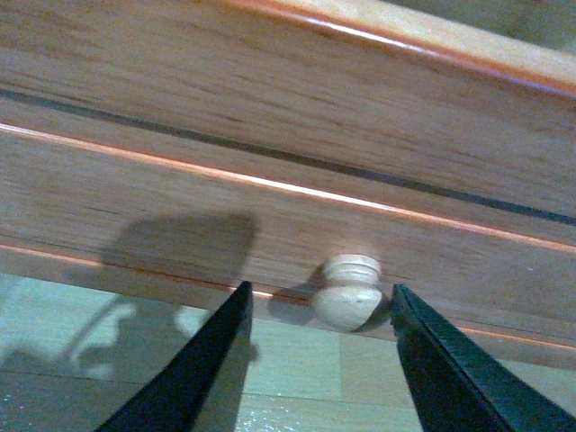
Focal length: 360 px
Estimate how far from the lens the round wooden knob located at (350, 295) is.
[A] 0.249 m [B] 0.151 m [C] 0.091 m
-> [C] 0.091 m
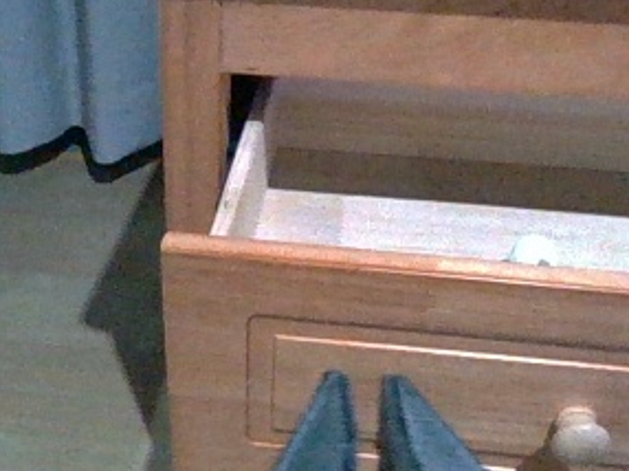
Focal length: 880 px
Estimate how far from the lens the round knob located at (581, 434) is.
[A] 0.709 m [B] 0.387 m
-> [B] 0.387 m
